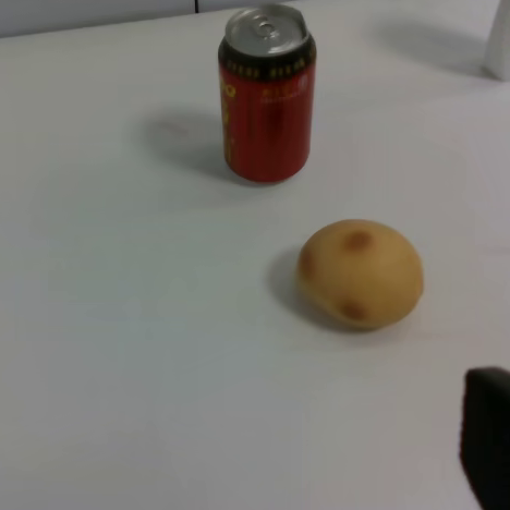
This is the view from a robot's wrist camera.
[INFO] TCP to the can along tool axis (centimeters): 33.0
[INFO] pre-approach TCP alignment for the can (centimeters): right: 4.6 / up: 0.4
